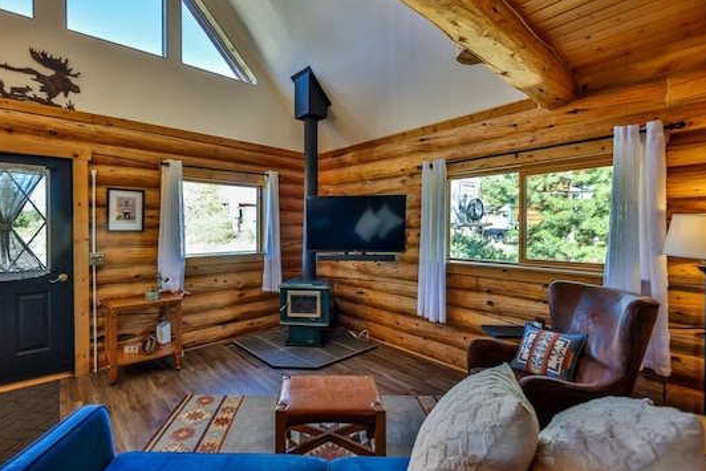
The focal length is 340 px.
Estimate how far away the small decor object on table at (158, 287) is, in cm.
368.5
